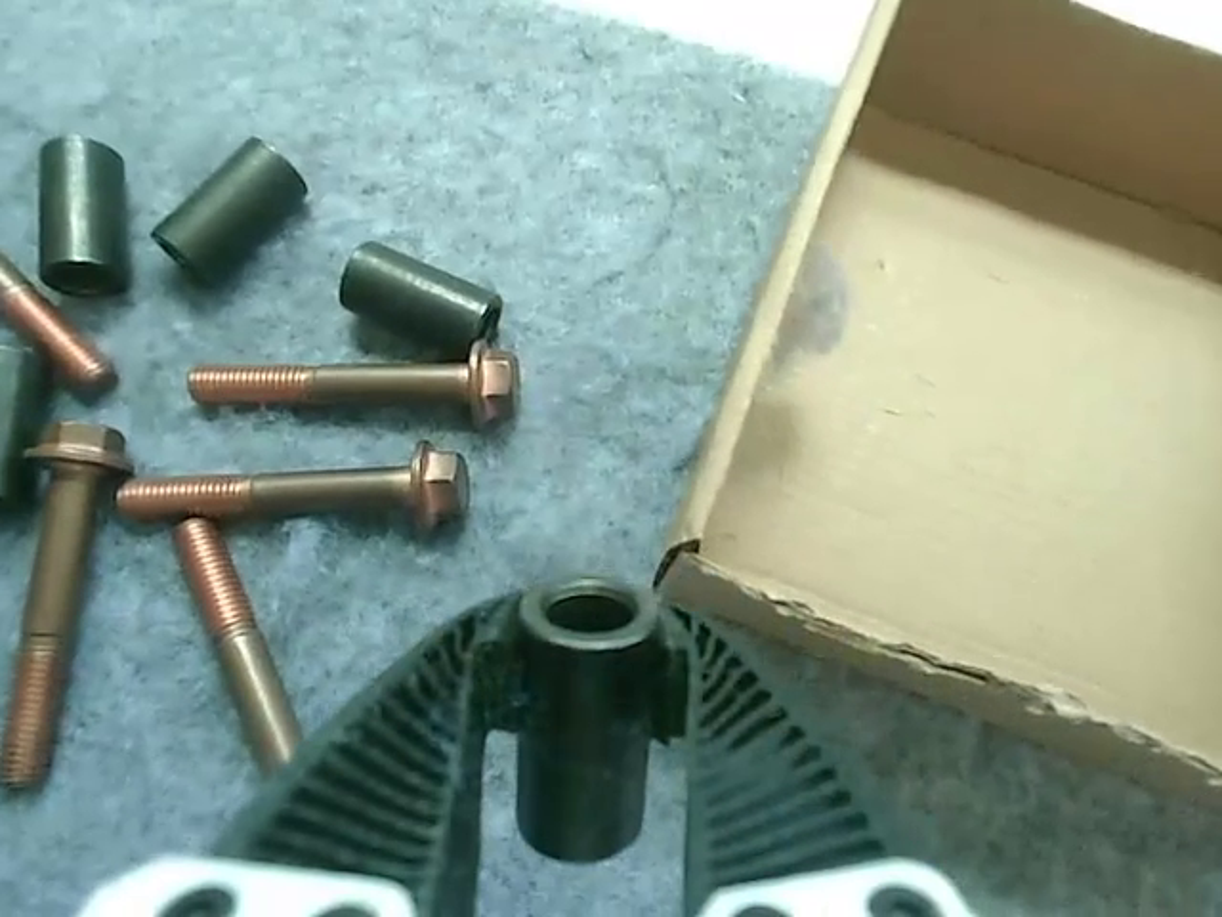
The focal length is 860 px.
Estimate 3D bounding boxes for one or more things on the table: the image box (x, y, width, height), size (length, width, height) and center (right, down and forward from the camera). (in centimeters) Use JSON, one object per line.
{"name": "copper flange bolt", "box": [187, 342, 334, 86], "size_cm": [7.4, 1.5, 1.5], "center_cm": [-5.8, -1.7, 19.7]}

